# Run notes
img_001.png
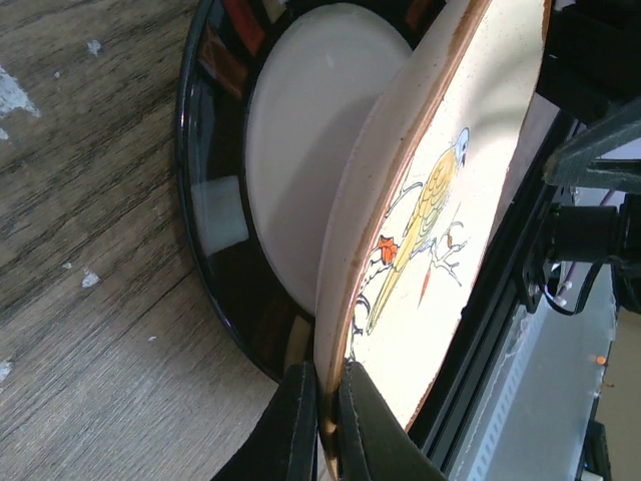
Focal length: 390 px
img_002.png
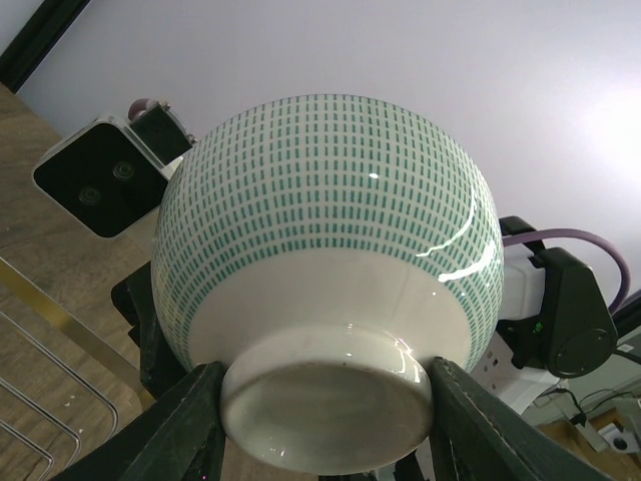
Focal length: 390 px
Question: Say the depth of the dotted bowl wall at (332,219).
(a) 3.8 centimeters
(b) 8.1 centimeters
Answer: (b) 8.1 centimeters

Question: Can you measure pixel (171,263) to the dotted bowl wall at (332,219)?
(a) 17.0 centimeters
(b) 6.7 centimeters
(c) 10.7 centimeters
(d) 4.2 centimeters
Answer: (d) 4.2 centimeters

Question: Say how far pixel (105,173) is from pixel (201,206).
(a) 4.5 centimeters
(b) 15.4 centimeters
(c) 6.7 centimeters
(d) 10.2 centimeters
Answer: (d) 10.2 centimeters

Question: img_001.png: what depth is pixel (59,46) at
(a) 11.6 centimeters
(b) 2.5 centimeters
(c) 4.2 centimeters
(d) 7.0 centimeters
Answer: (a) 11.6 centimeters

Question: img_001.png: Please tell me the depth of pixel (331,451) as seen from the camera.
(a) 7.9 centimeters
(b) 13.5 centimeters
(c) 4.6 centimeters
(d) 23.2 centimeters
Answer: (a) 7.9 centimeters

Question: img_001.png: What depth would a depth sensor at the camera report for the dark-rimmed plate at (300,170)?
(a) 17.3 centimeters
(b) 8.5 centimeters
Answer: (a) 17.3 centimeters

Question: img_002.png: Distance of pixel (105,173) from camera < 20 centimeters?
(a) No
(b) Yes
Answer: (b) Yes

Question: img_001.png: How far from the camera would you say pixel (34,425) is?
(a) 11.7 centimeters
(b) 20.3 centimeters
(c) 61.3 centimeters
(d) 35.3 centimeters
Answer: (a) 11.7 centimeters

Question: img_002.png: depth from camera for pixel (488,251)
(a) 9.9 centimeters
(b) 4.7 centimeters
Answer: (a) 9.9 centimeters

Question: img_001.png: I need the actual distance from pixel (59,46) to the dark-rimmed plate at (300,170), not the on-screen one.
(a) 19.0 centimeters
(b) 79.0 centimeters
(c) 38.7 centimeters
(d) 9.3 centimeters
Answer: (d) 9.3 centimeters

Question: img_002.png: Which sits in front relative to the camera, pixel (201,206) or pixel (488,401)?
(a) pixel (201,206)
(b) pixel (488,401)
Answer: (b) pixel (488,401)

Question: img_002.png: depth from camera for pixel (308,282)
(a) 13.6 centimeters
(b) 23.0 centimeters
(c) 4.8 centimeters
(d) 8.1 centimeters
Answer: (d) 8.1 centimeters

